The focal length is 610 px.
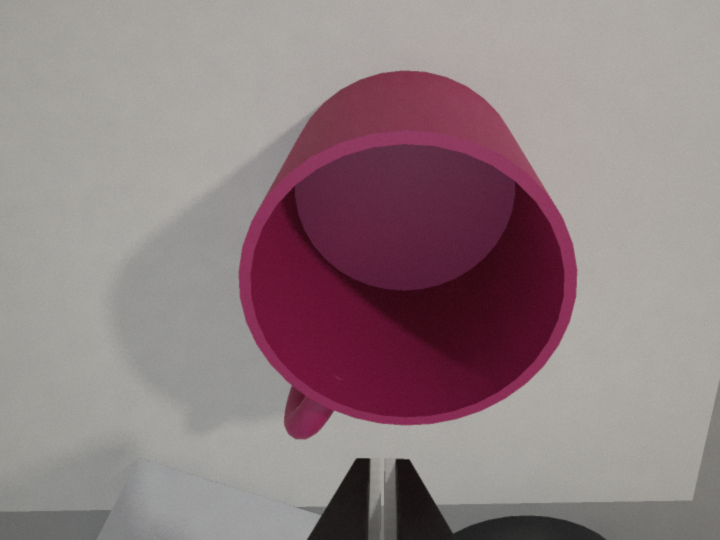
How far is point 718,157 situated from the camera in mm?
205

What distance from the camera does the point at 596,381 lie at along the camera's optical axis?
0.824 feet

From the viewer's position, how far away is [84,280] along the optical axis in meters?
0.243

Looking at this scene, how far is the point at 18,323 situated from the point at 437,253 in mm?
178

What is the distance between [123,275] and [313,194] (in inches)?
3.41

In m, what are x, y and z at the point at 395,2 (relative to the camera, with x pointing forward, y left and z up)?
(0.189, -0.011, 0.084)

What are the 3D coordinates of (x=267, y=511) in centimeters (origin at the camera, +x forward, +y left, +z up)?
(28.8, 4.4, -11.5)

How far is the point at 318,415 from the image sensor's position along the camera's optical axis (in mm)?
181

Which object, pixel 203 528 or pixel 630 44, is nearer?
pixel 630 44

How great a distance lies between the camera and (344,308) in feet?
0.689

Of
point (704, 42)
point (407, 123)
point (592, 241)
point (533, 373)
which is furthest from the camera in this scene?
point (592, 241)

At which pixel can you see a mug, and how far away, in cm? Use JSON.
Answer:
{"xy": [405, 259], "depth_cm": 22.6}

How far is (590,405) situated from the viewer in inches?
10.12

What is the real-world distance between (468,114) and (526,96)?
0.053 metres

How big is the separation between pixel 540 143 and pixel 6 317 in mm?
225

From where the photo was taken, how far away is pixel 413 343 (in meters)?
0.200

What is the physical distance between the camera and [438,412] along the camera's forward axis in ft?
0.551

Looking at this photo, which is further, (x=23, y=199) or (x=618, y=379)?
(x=618, y=379)
